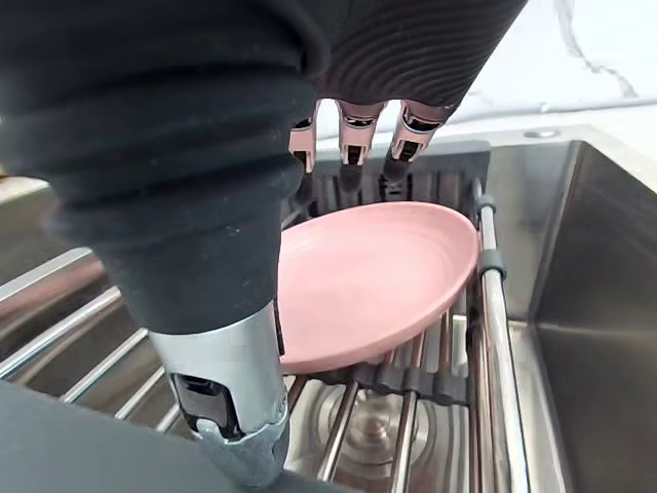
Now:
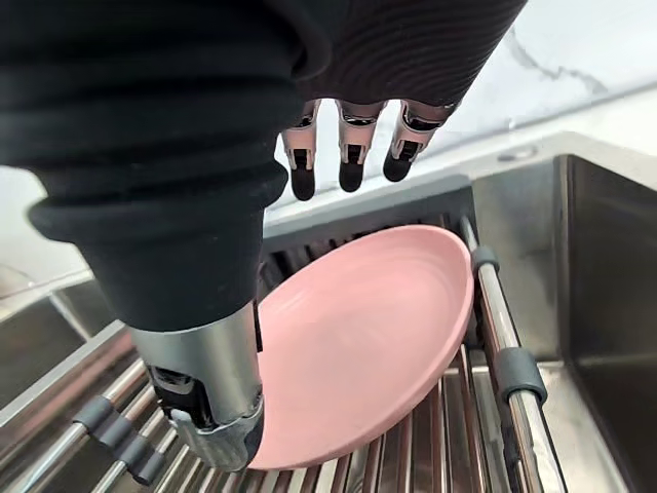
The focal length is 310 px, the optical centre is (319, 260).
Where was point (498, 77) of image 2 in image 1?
[545, 58]
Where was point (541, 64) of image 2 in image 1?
[586, 56]
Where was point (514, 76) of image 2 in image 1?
[560, 61]
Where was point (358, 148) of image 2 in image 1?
on the gripper
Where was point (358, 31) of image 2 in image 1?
on the gripper
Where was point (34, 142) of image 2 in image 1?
on the gripper
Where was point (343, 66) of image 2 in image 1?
on the gripper
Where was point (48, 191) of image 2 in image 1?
on the gripper
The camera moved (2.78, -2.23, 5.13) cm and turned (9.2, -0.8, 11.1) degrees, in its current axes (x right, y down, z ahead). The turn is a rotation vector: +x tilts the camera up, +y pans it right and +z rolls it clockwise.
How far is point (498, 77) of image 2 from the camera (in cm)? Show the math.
Same point in image 1: (545, 58)
Lens distortion: small
With the camera's turn undone = (545, 58) rotated by (-9.2, 0.8, -11.1) degrees = (495, 86)
Disparity in y = 86 - 77 = 9 px, too small to triangulate
Estimated depth ~ 32.3 cm
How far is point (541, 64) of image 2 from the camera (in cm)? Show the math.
Same point in image 1: (586, 56)
Lens distortion: too large to triangulate
Estimated depth ~ 31.0 cm
